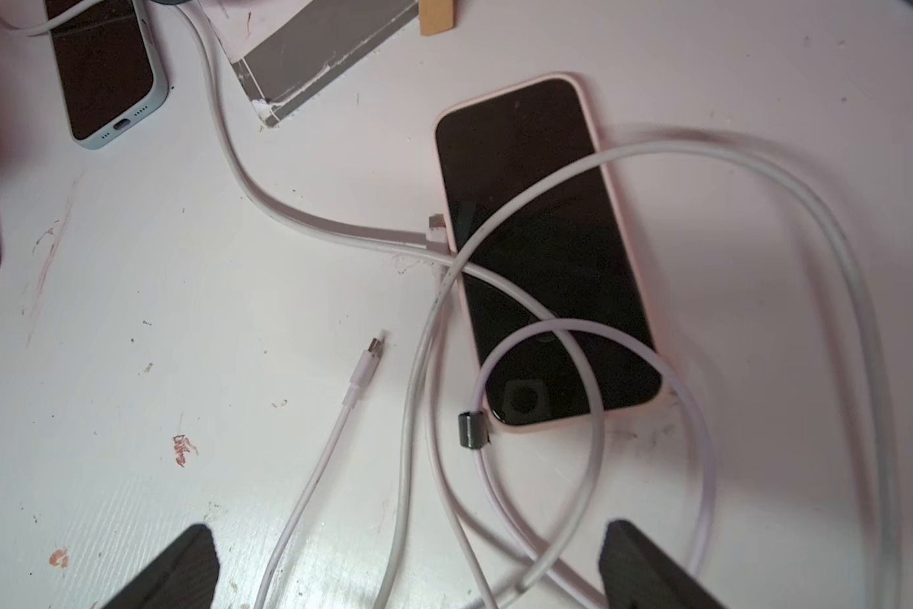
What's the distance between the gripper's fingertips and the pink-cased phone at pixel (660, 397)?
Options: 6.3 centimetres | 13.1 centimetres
13.1 centimetres

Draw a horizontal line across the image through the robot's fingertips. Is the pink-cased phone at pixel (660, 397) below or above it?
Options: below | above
above

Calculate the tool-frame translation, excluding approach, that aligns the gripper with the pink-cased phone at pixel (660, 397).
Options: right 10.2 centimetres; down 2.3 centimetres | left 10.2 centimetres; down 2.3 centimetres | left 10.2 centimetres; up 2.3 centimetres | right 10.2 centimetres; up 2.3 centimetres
right 10.2 centimetres; down 2.3 centimetres

